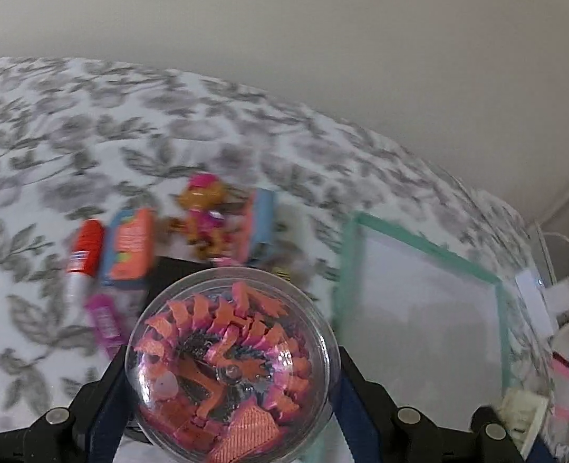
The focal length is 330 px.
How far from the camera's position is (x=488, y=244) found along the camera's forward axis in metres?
0.431

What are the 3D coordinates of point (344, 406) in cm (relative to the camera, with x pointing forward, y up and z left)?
(9.2, -5.4, -2.1)

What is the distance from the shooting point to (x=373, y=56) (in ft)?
1.384

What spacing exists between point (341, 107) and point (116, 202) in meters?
0.369

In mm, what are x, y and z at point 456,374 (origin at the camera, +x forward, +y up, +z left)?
(282, -139, -186)

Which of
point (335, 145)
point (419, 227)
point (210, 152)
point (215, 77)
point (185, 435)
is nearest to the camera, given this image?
point (185, 435)

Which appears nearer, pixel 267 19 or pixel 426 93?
pixel 267 19

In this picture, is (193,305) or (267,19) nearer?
(193,305)

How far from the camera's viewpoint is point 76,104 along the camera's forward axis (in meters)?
0.348

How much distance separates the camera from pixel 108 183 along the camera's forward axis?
11.37 inches

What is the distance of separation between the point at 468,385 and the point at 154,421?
327 millimetres

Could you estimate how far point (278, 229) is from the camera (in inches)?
12.47

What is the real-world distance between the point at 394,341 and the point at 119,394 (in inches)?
10.22

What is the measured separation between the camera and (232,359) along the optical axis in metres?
0.096

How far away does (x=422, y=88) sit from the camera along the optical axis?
1.453 ft

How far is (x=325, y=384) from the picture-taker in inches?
3.87

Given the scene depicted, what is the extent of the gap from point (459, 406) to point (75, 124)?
538 millimetres
